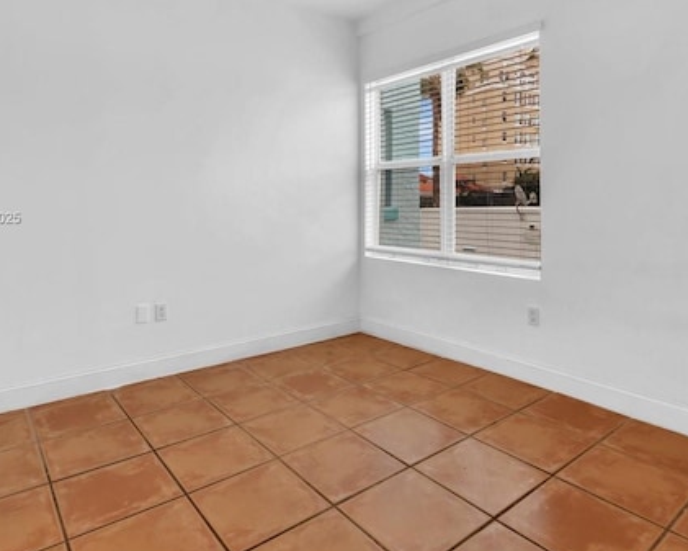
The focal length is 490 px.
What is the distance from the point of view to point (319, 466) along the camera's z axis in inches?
85.4

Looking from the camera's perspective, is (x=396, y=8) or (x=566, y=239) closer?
(x=566, y=239)

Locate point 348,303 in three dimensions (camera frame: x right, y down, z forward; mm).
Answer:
(38, 215, 4162)

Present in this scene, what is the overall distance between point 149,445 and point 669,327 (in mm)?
2538

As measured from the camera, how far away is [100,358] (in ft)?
9.67

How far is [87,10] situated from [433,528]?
311 cm

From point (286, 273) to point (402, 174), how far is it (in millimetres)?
1217

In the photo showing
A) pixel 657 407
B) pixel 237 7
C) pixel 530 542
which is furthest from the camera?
pixel 237 7

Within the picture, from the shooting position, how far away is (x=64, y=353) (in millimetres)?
2818

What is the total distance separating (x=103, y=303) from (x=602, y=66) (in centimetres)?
311

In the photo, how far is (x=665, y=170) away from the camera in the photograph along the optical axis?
235cm

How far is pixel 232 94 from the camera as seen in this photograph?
129 inches

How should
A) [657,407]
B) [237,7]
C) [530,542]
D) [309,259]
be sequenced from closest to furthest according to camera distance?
[530,542]
[657,407]
[237,7]
[309,259]

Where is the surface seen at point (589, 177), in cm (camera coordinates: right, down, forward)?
(134, -54, 264)

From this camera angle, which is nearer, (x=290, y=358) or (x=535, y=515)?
(x=535, y=515)

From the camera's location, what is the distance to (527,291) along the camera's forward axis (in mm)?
2997

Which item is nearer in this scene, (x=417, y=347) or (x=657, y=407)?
(x=657, y=407)

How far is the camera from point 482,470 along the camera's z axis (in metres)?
2.15

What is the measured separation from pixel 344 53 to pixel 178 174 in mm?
1767

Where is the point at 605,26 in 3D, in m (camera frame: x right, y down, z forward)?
(1.38, -1.32, 2.46)

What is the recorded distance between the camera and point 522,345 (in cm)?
308

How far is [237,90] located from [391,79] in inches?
48.8

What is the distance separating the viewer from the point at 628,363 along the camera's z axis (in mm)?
2610
